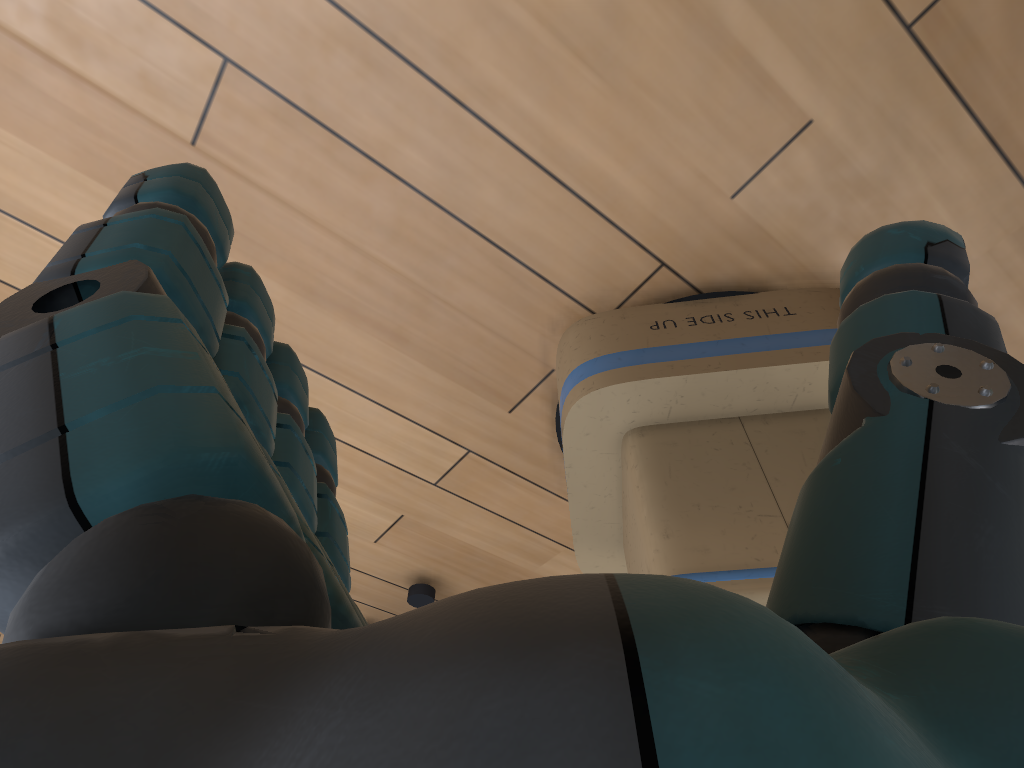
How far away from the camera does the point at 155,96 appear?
73.2cm

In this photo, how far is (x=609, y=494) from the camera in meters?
0.92

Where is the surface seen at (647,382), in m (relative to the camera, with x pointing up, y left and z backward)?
(0.002, -0.182, -0.776)

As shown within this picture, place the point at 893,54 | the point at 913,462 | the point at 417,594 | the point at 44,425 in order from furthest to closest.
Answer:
the point at 417,594 → the point at 893,54 → the point at 913,462 → the point at 44,425

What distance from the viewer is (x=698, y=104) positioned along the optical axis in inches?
28.99

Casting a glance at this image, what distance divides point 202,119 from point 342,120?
0.18m

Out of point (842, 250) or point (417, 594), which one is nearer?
point (842, 250)

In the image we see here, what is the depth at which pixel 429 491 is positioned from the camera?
1229mm

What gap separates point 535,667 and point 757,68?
0.84 m

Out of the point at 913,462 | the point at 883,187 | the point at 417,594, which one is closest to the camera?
the point at 913,462

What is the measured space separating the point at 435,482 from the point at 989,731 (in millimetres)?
1199

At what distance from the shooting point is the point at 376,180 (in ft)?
2.62

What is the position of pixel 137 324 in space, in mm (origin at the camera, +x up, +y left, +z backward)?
(8, 50, -77)

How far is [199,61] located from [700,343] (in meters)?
0.74

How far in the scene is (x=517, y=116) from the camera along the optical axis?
0.75 m

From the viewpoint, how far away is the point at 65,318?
0.08 metres

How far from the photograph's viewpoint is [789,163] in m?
0.78

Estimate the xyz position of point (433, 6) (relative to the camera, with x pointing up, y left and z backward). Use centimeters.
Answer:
(43.8, 9.1, -66.9)

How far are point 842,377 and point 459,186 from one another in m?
0.75

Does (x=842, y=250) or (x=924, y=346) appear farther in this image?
(x=842, y=250)

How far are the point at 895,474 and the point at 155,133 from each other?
0.92m

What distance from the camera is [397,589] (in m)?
1.48

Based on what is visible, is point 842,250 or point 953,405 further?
point 842,250
